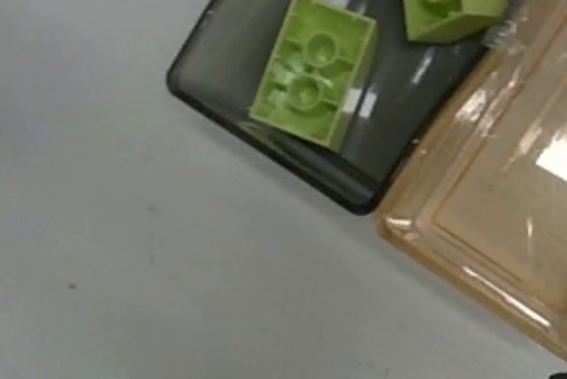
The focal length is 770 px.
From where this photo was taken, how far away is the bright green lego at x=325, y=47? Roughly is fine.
0.28 m
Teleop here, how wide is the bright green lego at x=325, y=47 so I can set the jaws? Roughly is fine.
0.03 m
